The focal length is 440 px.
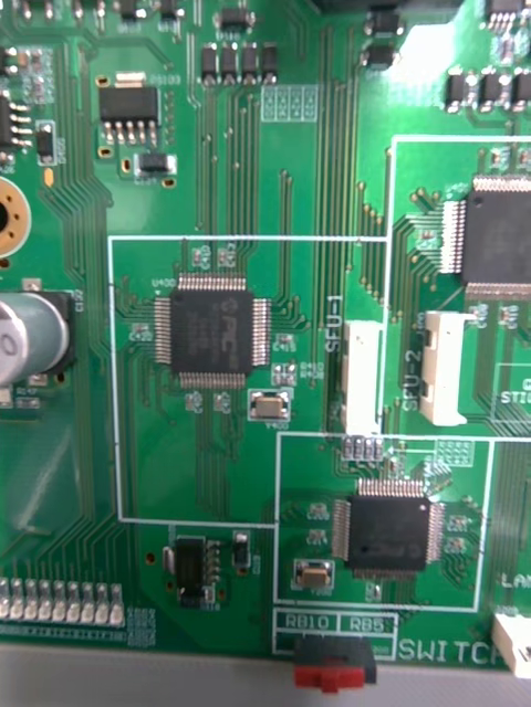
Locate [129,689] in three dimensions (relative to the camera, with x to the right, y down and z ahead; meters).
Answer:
(-0.018, 0.048, 0.061)

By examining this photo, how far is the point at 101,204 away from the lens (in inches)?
2.02

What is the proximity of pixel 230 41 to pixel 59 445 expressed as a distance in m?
0.053

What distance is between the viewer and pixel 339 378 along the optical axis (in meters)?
0.053

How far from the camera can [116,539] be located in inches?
2.26

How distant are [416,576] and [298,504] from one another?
0.72 inches

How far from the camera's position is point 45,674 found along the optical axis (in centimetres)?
6.1

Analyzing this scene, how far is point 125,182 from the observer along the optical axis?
0.051 m

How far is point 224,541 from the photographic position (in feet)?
0.186

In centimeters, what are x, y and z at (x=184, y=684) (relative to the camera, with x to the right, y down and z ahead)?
(-1.1, 4.6, 6.0)

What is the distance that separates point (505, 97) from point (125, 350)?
0.052m

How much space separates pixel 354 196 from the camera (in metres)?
0.050

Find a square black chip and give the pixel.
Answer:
(217, 331)

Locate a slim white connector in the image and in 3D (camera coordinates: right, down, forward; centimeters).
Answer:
[361,376], at (1.2, 0.3, 5.1)

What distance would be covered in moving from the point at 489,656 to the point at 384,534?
23 mm

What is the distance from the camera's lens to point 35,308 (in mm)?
48
